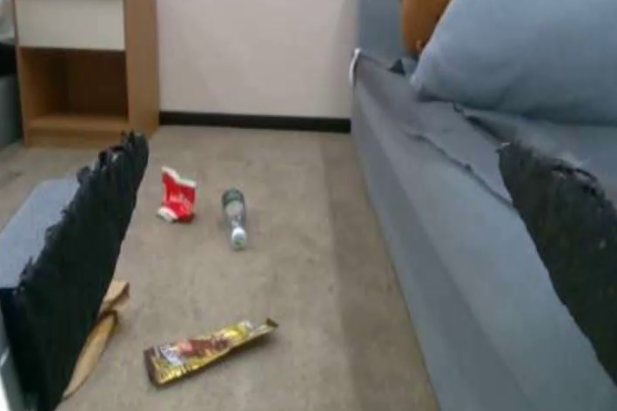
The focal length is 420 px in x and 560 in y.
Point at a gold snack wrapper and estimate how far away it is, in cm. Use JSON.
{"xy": [171, 361], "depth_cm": 66.5}
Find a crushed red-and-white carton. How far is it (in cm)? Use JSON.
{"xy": [180, 190], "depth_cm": 108.6}
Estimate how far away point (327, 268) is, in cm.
94.1
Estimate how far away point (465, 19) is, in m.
0.71
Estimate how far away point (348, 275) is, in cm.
91.7
